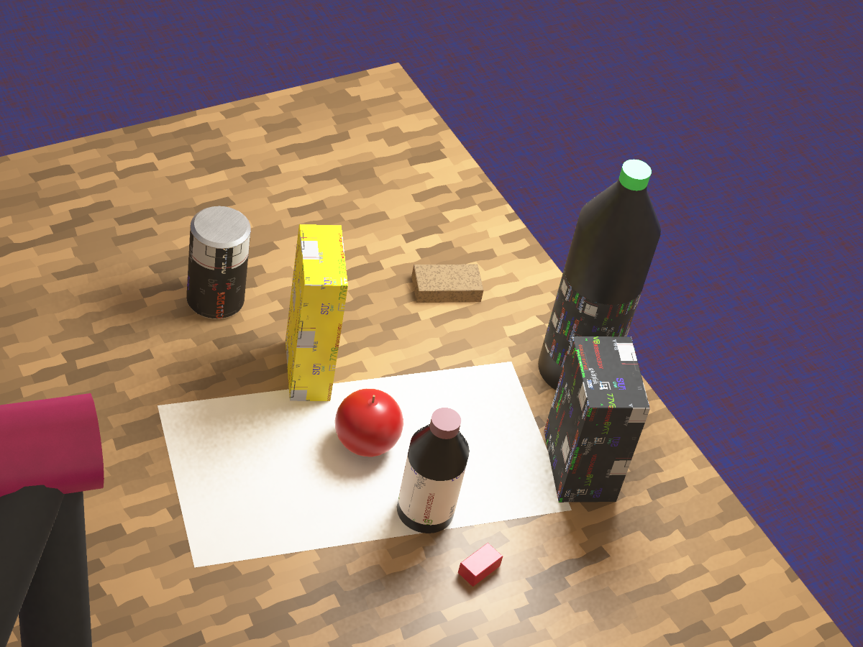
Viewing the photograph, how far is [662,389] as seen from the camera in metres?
3.172

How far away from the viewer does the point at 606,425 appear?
5.757 feet

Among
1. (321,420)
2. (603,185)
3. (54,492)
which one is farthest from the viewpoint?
(603,185)

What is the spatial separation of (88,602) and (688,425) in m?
1.921

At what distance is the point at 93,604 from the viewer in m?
1.679

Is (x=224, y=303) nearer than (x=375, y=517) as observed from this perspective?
No

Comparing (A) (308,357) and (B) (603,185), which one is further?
(B) (603,185)

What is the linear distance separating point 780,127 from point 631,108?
33.3cm

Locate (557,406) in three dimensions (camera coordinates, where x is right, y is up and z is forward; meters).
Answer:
(0.136, -0.089, 1.852)

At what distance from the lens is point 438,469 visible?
1.717m

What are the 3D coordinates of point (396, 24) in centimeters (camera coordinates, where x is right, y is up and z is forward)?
(-7.7, 66.1, 380.3)

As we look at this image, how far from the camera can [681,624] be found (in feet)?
5.780

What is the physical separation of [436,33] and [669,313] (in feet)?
2.983

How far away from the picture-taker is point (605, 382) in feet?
5.765

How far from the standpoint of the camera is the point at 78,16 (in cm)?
366.5

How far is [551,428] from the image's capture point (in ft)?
6.154

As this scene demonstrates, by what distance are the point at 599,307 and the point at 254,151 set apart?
54.7 cm
